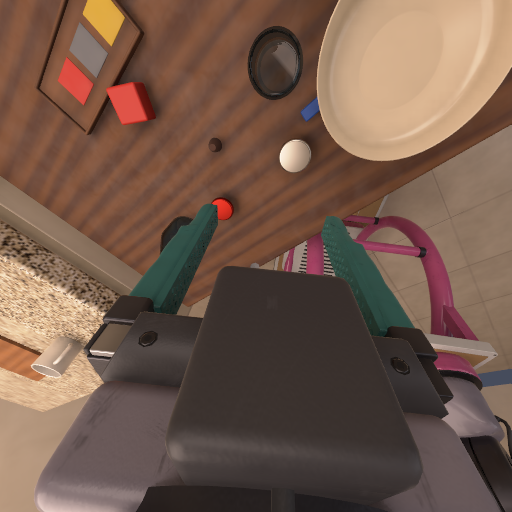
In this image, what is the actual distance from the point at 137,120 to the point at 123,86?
0.158 feet

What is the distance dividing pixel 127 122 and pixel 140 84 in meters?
0.066

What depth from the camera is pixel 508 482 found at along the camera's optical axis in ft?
1.029

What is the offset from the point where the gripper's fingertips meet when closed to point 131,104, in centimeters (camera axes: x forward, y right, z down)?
(20.5, -22.5, -23.3)

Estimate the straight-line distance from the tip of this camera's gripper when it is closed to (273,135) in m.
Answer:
0.311

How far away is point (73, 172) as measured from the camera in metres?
0.501

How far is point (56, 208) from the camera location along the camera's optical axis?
572 millimetres

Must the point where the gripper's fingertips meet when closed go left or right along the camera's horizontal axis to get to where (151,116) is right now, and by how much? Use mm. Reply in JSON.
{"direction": "left", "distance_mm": 201}

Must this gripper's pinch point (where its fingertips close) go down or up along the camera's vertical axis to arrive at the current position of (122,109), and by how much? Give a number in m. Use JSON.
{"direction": "up", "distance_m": 0.228}

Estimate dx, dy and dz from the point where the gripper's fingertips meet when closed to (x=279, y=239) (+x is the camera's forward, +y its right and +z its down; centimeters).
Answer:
(38.1, 4.8, -1.4)

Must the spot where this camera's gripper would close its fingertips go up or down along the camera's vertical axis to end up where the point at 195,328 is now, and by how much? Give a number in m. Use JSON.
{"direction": "down", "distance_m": 0.048}

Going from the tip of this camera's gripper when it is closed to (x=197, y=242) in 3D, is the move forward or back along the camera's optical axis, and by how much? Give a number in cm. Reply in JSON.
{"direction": "back", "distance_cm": 4.7}

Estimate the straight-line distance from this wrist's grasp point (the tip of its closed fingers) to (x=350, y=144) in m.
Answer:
0.268

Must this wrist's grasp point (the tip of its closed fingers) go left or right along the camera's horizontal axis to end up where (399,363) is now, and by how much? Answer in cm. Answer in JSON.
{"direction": "right", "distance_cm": 2.7}

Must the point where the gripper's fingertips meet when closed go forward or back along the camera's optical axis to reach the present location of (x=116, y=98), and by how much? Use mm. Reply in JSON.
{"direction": "forward", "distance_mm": 202}

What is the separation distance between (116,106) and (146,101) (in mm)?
51

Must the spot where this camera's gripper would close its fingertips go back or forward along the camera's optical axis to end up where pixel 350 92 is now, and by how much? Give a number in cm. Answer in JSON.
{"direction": "forward", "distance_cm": 15.7}

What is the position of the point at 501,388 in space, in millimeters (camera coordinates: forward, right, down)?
(2326, 2643, 1427)

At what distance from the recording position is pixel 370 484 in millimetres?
25

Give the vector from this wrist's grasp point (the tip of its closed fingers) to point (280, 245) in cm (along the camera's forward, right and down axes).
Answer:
(39.2, 5.2, 0.0)
